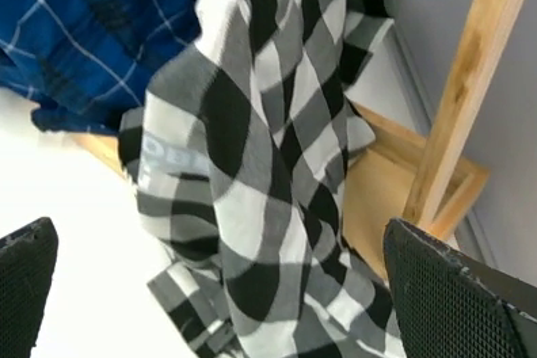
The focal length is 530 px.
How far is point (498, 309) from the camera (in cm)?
8.7
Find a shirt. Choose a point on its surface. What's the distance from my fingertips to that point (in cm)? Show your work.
Where the fingertips would meet: pixel (217, 224), depth ~ 14.9 cm
Shirt: pixel (240, 141), depth ~ 23.9 cm
Ahead = object depth - fingertip depth = 23.9 - 14.9 = 9.0 cm
Right of the fingertips ~ 0.8 cm
Down from the fingertips ~ -2.5 cm
Straight-line distance = sqrt(ahead**2 + right**2 + down**2) = sqrt(9.0**2 + 0.8**2 + (-2.5)**2) = 9.4 cm
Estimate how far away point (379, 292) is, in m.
0.435
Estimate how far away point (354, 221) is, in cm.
58.2
